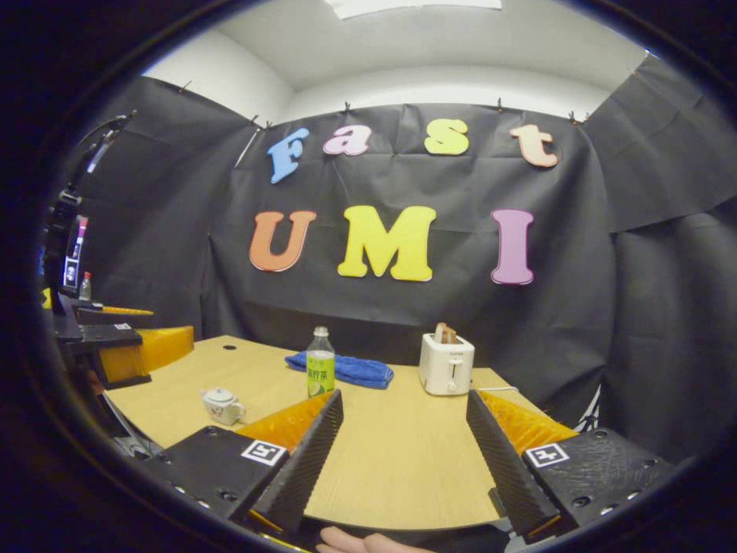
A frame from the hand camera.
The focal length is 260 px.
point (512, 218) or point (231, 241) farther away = point (231, 241)
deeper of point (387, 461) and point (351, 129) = point (351, 129)
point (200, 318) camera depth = 1123 millimetres
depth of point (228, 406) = 347 millimetres
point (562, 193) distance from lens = 670 millimetres
